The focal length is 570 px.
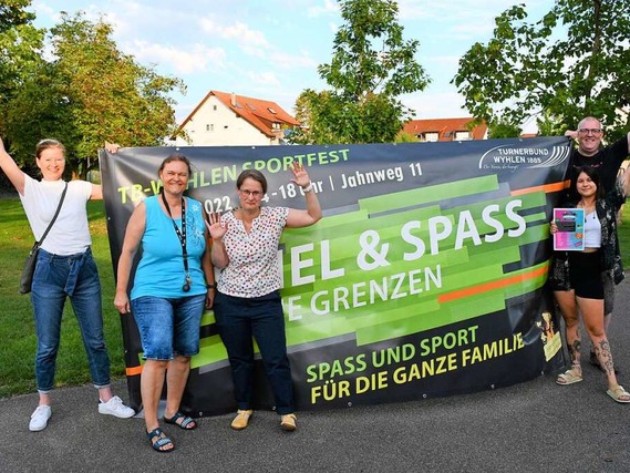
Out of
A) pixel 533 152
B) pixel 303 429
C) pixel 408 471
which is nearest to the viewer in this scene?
pixel 408 471

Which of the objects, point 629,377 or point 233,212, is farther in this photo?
point 629,377

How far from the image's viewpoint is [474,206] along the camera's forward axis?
14.9 feet

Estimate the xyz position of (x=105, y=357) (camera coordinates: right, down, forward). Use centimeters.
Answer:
(-155, 89, 423)

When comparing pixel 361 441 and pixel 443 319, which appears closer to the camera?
pixel 361 441

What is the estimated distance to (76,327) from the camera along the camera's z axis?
263 inches

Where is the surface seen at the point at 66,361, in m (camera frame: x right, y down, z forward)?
(-2.33, 1.17, 5.38)

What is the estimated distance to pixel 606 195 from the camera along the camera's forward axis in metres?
4.40

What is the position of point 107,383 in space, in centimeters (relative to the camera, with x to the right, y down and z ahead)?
(-154, 109, 425)

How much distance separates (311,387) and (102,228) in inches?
584

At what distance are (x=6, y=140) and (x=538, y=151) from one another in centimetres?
3192

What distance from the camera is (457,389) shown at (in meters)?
4.46

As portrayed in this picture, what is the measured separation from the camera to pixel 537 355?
470cm

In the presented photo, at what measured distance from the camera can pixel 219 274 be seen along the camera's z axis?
4064 mm

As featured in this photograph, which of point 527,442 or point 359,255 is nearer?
point 527,442

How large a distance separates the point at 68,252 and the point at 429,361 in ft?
9.07

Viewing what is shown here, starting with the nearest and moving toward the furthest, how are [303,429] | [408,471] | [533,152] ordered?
[408,471] → [303,429] → [533,152]

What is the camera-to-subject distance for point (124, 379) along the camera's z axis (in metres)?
5.00

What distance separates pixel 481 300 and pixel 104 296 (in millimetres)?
5708

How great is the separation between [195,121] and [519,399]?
63.0m

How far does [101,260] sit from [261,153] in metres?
8.31

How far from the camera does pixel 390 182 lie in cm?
441

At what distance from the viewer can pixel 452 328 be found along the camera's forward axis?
4.45 metres
